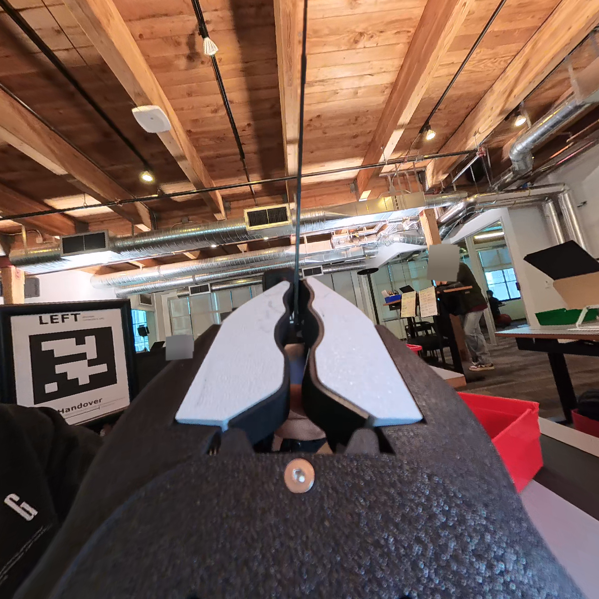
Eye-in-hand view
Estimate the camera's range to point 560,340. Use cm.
167.7cm.

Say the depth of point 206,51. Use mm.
1985mm.

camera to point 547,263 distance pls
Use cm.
163.7cm.

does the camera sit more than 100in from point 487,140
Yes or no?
Yes.

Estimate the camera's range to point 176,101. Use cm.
251.7cm.

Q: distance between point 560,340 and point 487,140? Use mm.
3822mm.

